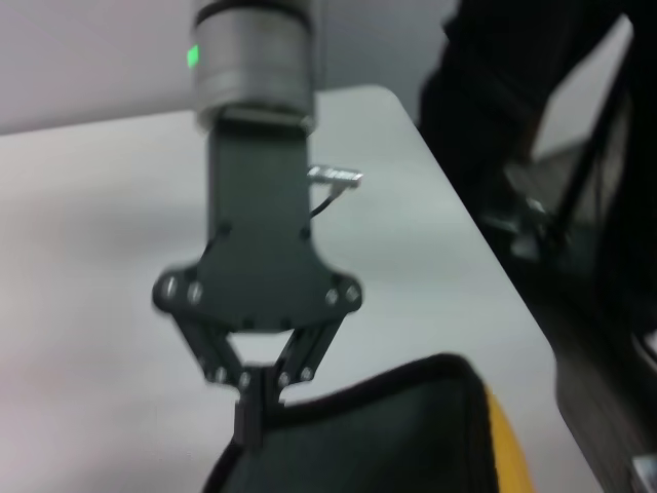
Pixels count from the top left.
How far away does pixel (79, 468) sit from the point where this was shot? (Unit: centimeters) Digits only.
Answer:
44.6
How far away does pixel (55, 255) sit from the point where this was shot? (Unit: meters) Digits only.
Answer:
0.573
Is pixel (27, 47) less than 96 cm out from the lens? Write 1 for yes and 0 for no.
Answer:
1
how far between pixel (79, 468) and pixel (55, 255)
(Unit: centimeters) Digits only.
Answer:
20.9
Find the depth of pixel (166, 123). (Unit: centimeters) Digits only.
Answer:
70.2
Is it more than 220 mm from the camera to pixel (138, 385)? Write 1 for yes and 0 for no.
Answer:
1
